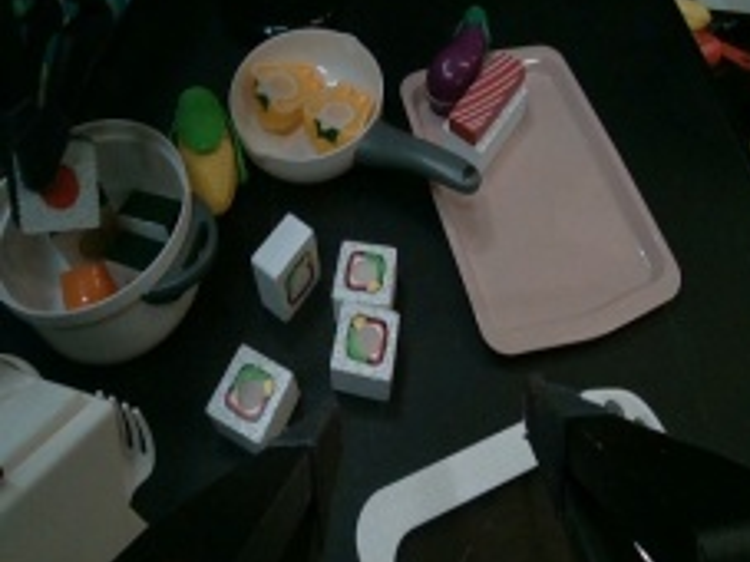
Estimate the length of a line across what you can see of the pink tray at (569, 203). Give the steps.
Physical span ≈ 16.1 cm
Opposite edges: (442, 227), (623, 162)
Apparent span = √((623 − 442)² + (227 − 162)²) = 192 px
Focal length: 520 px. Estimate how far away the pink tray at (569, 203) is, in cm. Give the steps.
Depth = focal length × physical span / apparent span = 520 × 16.1 / 192 = 43.6 cm
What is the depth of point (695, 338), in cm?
38.1
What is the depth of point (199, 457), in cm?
32.8
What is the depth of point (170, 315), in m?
0.34
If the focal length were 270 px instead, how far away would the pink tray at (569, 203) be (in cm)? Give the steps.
Depth = focal length × physical span / apparent span = 270 × 16.1 / 192 = 22.6 cm
